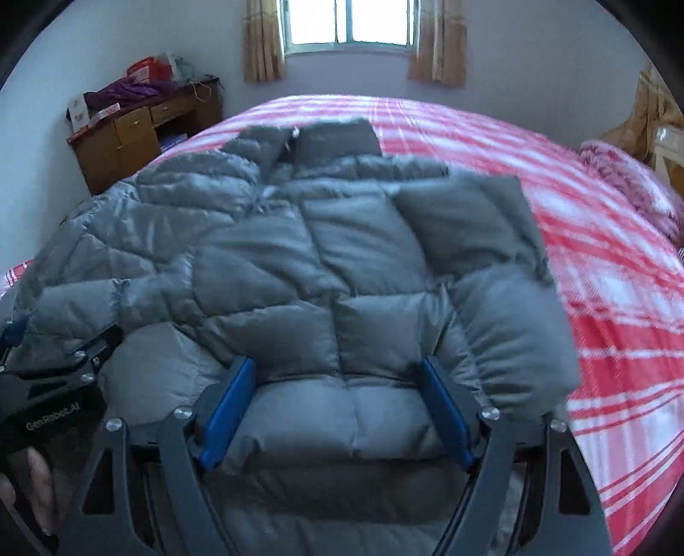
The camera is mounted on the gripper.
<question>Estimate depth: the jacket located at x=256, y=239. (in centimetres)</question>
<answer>~14.5 centimetres</answer>
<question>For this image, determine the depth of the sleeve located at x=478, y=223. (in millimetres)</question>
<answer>~141 millimetres</answer>
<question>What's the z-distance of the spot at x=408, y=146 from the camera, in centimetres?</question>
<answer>~35.7 centimetres</answer>
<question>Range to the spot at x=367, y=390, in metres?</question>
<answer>~0.098 metres</answer>
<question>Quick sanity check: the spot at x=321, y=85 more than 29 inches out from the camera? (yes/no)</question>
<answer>yes</answer>
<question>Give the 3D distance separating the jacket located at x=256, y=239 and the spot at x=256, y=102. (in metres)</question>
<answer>~2.176 metres</answer>
